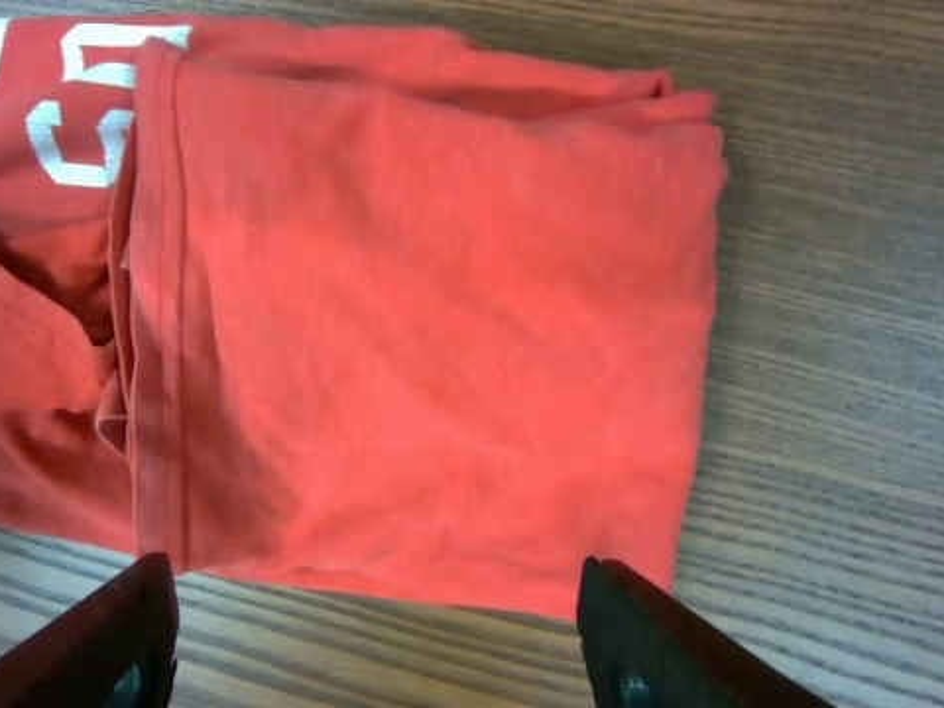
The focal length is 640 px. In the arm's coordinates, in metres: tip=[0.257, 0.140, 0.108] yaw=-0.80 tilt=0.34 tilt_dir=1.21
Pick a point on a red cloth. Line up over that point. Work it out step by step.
Red cloth: pixel (299, 341)
Spot straight below the gripper: (441, 429)
Gap right in the picture ≈ -0.043 m
Gap up in the picture ≈ 0.026 m
Picture right, in the arm's axes = (cos(yaw), sin(yaw)) = (cos(-0.80), sin(-0.80)) = (0.697, -0.717)
Picture up, in the arm's axes = (-sin(yaw), cos(yaw)) = (0.717, 0.697)
Move = gap right · picture right + gap up · picture up = -0.043 · (0.697, -0.717) + 0.026 · (0.717, 0.697) = (-0.011, 0.049) m
Goal = tip + move = (0.257, 0.140) + (-0.011, 0.049) = (0.246, 0.189) m
Distance to move = √((-0.011)² + 0.049²) = 0.050 m
Lined up before the move (within 0.02 m)? 0.050 ≥ 0.02, so no
